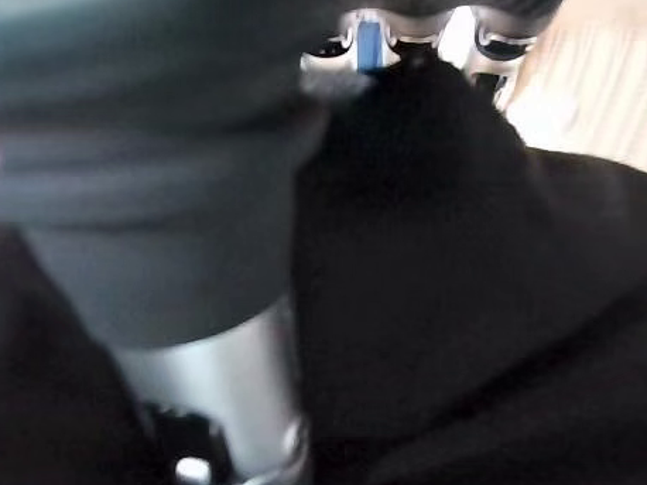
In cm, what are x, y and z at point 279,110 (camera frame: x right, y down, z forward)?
(-0.6, -1.9, 6.6)

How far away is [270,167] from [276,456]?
2.25 inches

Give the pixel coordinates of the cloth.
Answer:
[509,331]

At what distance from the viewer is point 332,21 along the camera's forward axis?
2.54 inches

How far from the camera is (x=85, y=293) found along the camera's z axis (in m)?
0.074

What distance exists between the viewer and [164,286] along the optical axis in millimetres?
73

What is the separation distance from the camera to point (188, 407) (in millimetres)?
83

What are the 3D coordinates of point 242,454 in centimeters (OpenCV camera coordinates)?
(-1.6, 4.1, 8.6)

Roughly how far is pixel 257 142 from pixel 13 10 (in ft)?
0.097

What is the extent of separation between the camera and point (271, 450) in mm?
88

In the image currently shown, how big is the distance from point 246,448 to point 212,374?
1.8 cm

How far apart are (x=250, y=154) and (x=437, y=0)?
0.047 metres

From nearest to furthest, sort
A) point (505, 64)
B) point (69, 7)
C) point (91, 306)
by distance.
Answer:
1. point (69, 7)
2. point (91, 306)
3. point (505, 64)

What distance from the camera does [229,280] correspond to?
75 millimetres

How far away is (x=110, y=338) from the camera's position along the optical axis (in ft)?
0.255

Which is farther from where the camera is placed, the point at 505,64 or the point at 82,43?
the point at 505,64

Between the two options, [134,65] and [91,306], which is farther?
[91,306]

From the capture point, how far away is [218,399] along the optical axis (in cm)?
8.3
